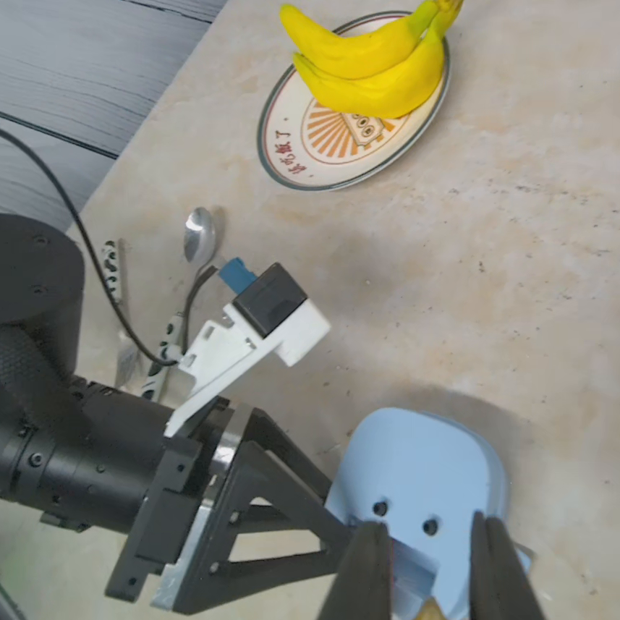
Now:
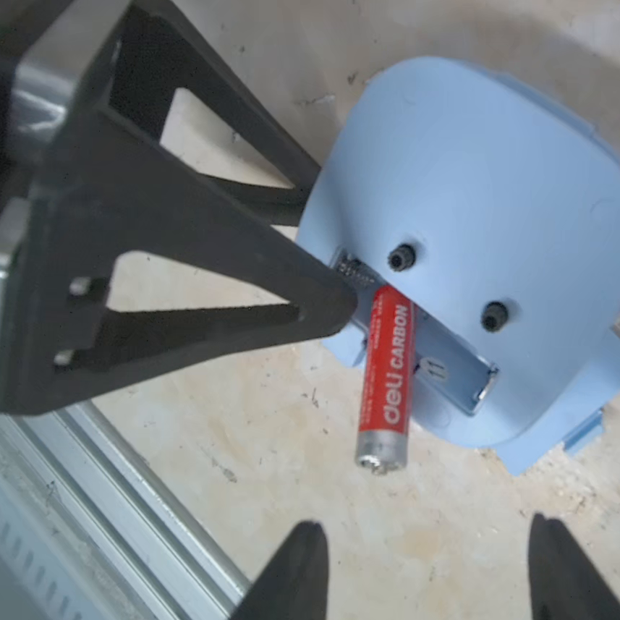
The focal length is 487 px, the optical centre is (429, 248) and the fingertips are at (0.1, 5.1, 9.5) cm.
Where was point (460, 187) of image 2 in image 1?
[404, 462]
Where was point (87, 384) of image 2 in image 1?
[219, 590]
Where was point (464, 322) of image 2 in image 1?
[415, 536]
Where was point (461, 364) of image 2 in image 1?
[421, 576]
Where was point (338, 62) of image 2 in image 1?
[340, 426]
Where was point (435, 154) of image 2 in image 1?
[390, 449]
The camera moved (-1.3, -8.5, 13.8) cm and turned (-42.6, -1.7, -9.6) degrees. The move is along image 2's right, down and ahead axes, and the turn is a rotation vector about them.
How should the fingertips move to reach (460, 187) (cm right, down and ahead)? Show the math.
In image 1: (404, 462)
Lens distortion: small, but non-square pixels can throw off triangulation
Depth by eye ≈ 12.7 cm
Right of the camera = (x − centre x) × depth ÷ focal length = (460 − 429) × 12.7 ÷ 487 = 0.8 cm
Down from the camera = (y − centre y) × depth ÷ focal length = (187 − 248) × 12.7 ÷ 487 = -1.6 cm
From the fingertips = (right, down, depth) − fingertips = (0.8, -1.6, 12.7) − (0.1, 5.1, 9.5) = (0.7, -6.7, 3.2) cm
Would the fingertips close on that exact spot? no
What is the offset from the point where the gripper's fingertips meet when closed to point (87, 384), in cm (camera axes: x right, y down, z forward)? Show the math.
In image 1: (219, 590)
Lens distortion: small, but non-square pixels can throw off triangulation
Depth by eye ≈ 10.8 cm
Right of the camera ≈ -7.6 cm
Down from the camera ≈ 2.8 cm
From the fingertips = (right, down, depth) − fingertips = (-7.6, 2.8, 10.8) − (0.1, 5.1, 9.5) = (-7.7, -2.3, 1.3) cm
Would the fingertips close on that exact spot? no
